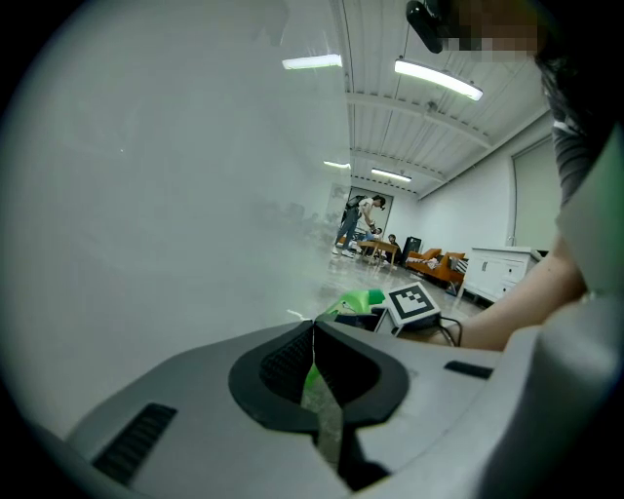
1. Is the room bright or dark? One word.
Bright
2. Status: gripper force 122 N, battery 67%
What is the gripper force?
The gripper force is 122 N.
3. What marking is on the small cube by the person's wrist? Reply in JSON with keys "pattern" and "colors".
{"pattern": "square fiducial marker", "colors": ["black", "white"]}
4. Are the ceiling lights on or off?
The ceiling lights are on.
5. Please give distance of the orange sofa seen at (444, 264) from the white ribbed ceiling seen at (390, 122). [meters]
Close to 2.96 m.
